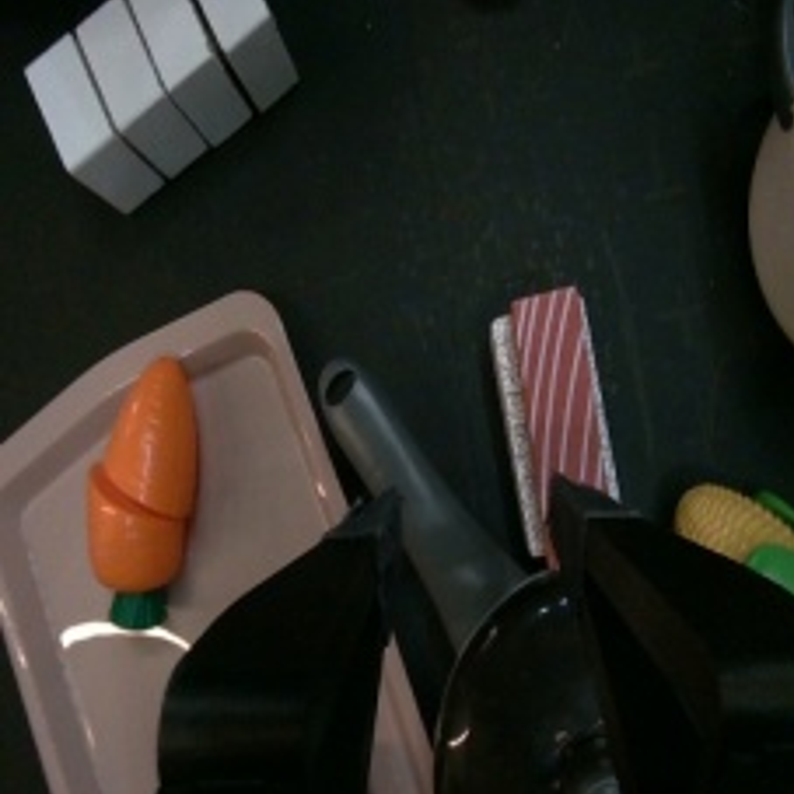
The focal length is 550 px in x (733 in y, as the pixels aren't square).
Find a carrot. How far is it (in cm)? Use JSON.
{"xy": [148, 470], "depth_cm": 21.5}
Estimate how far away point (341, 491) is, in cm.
23.2
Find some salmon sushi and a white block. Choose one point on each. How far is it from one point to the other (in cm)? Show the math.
Salmon sushi: at (561, 393), depth ≈ 20.5 cm
White block: at (155, 85), depth ≈ 21.4 cm
Offset in the image plane ≈ 18.2 cm
Depth offset = 21.4 - 20.5 = 0.9 cm
Straight-line distance = √(offset in the image plane² + depth offset²) = √(18.2² + 0.9²) = 18.2 cm
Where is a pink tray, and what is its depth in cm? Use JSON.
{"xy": [71, 697], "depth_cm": 23.9}
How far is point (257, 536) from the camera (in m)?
0.238
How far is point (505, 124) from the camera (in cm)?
24.5
